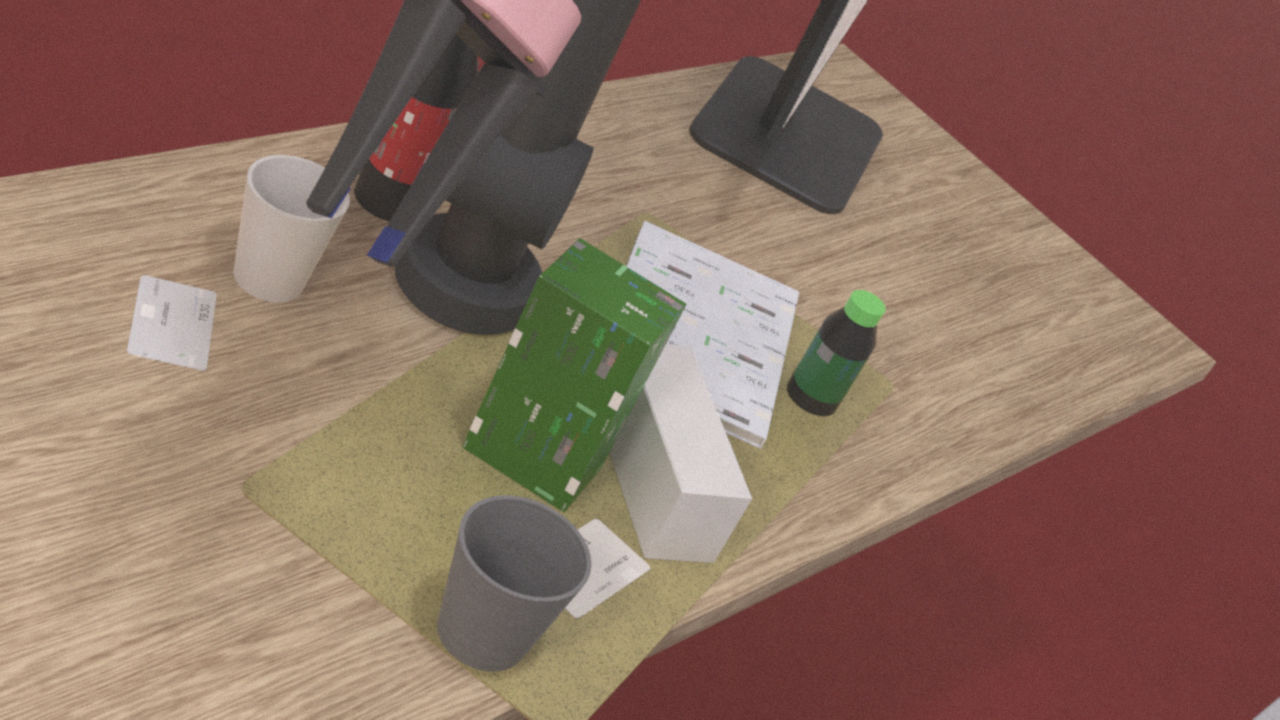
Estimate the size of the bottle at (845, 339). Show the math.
Actual size ~ 11.1 cm
Endpoints: (804, 409), (873, 294)
Size in pixels = sqrt((873 - 804)**2 + (409 - 294)**2) = 134 px
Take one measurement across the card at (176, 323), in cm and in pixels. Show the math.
Actual size ~ 5.3 cm
Endpoints: (134, 315), (211, 330)
Size in pixels = sqrt((211 - 134)**2 + (330 - 315)**2) = 78 px
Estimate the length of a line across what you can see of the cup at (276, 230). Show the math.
Actual size ~ 10.6 cm
Endpoints: (246, 291), (311, 161)
Size in pixels = sqrt((311 - 246)**2 + (291 - 161)**2) = 145 px
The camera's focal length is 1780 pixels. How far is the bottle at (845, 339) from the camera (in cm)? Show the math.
Depth = focal length * actual size / size in pixels = 1780 * 11.1 / 134 = 147.4 cm
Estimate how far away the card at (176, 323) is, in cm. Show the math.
Depth = focal length * actual size / size in pixels = 1780 * 5.3 / 78 = 120.9 cm
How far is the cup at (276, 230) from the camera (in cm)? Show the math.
Depth = focal length * actual size / size in pixels = 1780 * 10.6 / 145 = 130.1 cm
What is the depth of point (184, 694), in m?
1.021
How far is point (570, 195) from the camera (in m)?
1.341
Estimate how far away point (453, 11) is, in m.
0.834
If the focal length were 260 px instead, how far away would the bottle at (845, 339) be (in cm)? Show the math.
Depth = focal length * actual size / size in pixels = 260 * 11.1 / 134 = 21.5 cm
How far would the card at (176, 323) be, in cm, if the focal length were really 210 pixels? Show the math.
Depth = focal length * actual size / size in pixels = 210 * 5.3 / 78 = 14.3 cm
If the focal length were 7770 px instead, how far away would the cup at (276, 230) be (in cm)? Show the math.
Depth = focal length * actual size / size in pixels = 7770 * 10.6 / 145 = 568.0 cm
